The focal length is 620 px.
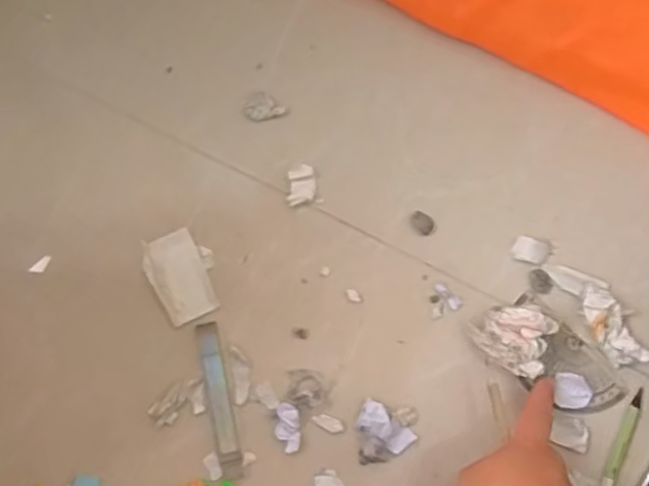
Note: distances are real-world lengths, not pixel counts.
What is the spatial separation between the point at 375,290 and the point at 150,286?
171 mm

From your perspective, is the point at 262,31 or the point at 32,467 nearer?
the point at 32,467

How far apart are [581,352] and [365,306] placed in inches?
6.46

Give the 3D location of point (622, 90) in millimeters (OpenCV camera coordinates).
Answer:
(238, -122, 509)

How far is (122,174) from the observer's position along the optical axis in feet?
1.597

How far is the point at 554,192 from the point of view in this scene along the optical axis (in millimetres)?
508

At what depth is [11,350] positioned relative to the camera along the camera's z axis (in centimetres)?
45.9

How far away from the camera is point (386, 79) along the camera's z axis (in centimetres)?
52.4

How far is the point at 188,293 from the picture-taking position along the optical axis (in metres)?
0.467

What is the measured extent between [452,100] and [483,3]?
3.13 inches

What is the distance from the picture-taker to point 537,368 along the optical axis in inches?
17.88

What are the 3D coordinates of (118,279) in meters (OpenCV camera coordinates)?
(-0.157, 0.028, 0.468)

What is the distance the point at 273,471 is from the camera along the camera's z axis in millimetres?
440

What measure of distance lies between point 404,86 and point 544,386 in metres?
0.260

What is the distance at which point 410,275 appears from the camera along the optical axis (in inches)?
18.97

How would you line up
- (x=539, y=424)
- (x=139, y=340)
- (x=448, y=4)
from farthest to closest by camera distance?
(x=448, y=4) → (x=139, y=340) → (x=539, y=424)

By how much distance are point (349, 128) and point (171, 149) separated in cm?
14.4

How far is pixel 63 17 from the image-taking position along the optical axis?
0.529 meters

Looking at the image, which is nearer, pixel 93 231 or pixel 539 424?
pixel 539 424

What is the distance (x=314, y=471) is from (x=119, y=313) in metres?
0.185

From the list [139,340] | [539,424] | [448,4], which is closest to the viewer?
[539,424]

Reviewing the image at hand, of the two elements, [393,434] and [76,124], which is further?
[76,124]

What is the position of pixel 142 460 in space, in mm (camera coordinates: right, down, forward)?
(-129, 154, 436)
